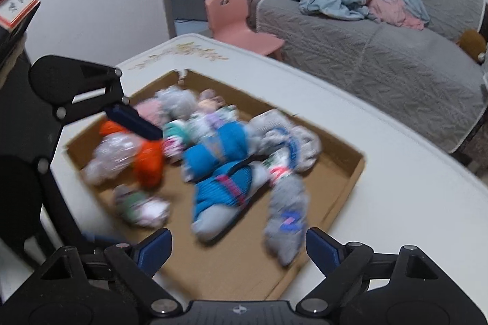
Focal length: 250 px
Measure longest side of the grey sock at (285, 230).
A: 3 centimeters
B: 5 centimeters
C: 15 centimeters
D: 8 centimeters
D
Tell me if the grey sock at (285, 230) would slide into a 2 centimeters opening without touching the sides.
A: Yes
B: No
B
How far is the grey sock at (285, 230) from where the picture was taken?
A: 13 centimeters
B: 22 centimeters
B
